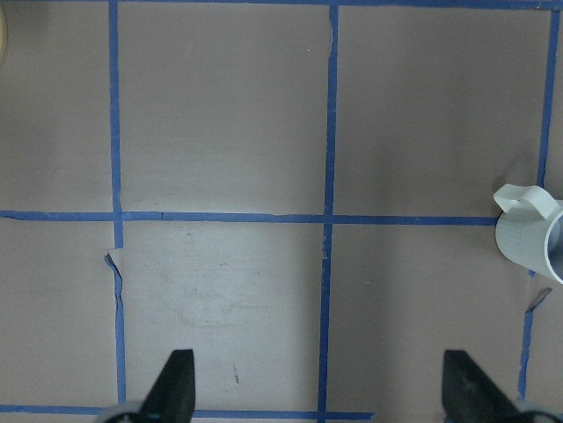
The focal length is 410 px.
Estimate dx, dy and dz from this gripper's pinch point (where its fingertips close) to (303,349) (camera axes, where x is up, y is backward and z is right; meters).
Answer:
(-0.103, -0.320, 0.011)

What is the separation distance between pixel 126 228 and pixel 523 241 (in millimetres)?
422

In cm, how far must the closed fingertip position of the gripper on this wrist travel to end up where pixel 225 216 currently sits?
31.7

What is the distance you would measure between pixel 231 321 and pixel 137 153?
0.219 meters

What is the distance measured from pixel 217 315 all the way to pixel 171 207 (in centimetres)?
13.5

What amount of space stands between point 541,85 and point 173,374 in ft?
1.612

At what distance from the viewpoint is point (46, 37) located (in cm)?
44.2

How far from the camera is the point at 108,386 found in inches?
19.07

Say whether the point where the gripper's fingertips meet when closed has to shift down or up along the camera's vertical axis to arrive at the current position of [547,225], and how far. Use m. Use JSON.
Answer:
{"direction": "up", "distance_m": 0.047}

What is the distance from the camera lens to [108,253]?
0.467 metres

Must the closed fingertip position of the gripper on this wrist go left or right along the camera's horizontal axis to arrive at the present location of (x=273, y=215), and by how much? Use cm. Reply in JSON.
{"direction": "left", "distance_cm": 2.5}

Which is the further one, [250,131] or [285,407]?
[285,407]

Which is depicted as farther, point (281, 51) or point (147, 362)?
point (147, 362)

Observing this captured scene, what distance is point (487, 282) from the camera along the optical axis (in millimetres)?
472

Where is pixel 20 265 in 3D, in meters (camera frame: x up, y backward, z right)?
(-0.060, -0.468, -0.303)

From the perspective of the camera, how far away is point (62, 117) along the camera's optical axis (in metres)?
0.451

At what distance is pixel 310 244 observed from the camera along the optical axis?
466 millimetres

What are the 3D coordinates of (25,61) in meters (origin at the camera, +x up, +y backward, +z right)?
(0.166, -0.444, -0.283)

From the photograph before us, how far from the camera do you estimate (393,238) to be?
466mm

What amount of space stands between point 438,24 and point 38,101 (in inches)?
17.56

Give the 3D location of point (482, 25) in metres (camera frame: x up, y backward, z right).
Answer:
(0.204, -0.441, 0.216)

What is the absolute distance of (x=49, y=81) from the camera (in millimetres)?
447

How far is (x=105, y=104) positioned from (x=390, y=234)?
1.147 ft

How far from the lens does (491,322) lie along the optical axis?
47.7 centimetres
